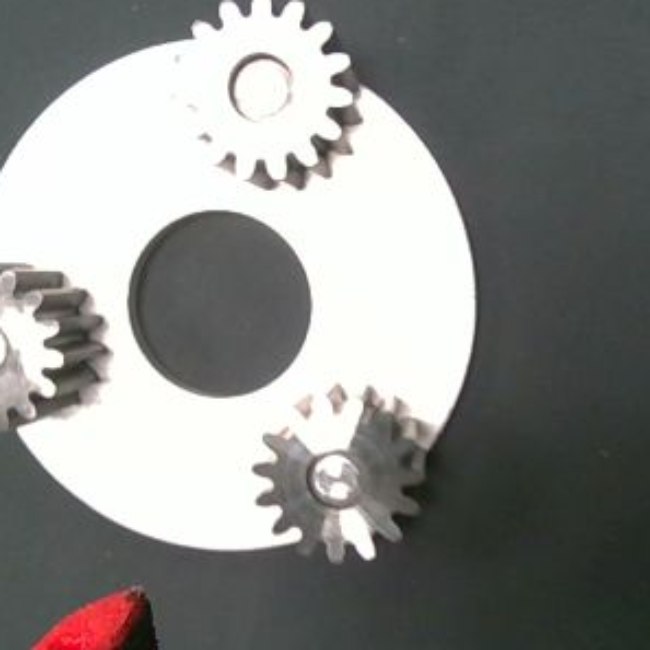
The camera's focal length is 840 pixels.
Determine whether the smaller gear at pixel 268,93 is wider than 2 cm. Write 1 for yes and 0 for no.
1
I'd like the distance from the camera to the small gear at pixel 9,344. Measure in cm.
About 20.4 cm.
Any idea how far the smaller gear at pixel 268,93 is from the small gear at pixel 9,344, in cm?
8.7 cm
